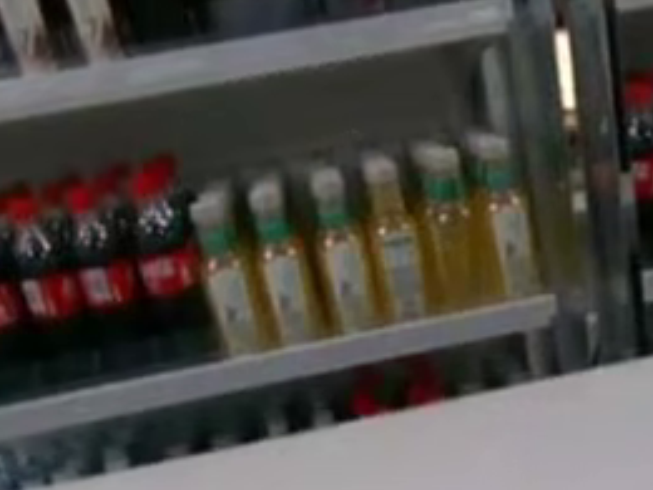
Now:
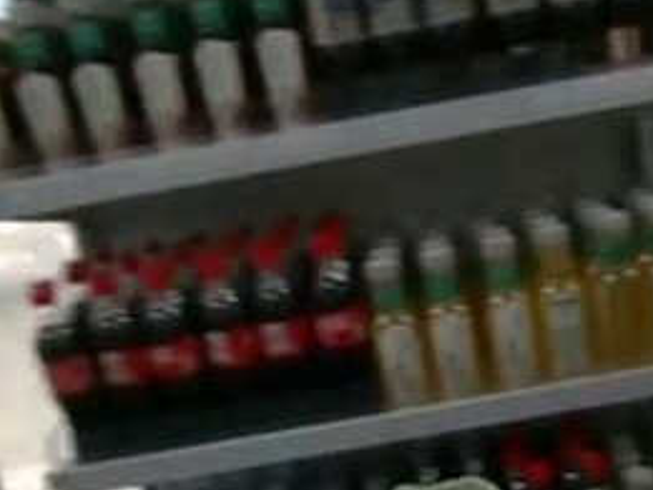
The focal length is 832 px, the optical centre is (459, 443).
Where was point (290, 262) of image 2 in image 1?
[110, 206]
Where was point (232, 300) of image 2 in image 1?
[46, 246]
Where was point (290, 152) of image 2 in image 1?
[103, 87]
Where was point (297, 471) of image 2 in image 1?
[139, 430]
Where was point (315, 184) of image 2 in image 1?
[145, 131]
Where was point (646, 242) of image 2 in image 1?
[477, 180]
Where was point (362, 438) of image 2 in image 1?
[198, 389]
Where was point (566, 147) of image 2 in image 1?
[407, 92]
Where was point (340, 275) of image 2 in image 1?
[163, 217]
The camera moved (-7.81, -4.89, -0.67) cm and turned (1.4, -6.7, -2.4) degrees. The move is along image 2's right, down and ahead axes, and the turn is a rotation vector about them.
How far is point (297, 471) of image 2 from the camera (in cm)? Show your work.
In image 1: (139, 430)
Lens distortion: small
With the camera's turn undone = (139, 430) rotated by (-1.4, 6.7, 2.4) degrees = (247, 440)
Disparity in x = 247 - 297 = -50 px
Pixels from centre = 247 - 459 = -212 px
Depth = (focal length * move right - pixels from centre * move ahead) / disparity = (832 * (-7.81) - (-212) * (-0.67)) / (-50) = (-6497.92 - 142.04) / (-50) = -6639.96 / (-50) = 132.8 cm
